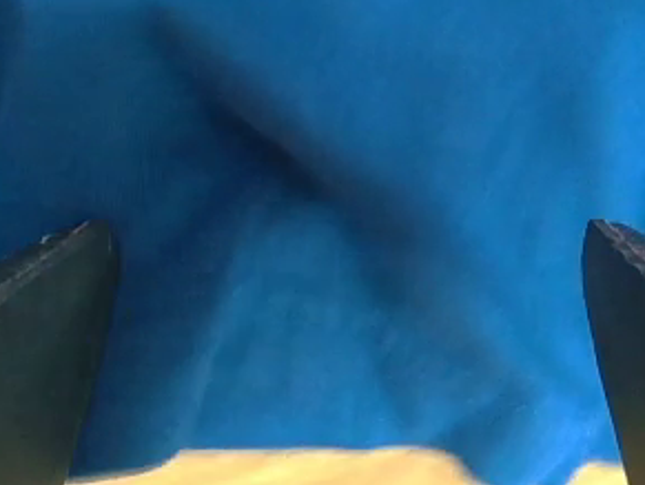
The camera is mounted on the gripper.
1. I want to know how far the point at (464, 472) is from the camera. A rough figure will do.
9 in
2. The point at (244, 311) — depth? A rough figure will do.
7 in
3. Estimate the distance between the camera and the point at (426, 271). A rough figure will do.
7 in
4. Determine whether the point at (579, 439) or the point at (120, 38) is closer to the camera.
the point at (120, 38)
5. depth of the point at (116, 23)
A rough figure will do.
6 in
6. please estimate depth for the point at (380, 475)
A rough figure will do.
8 in
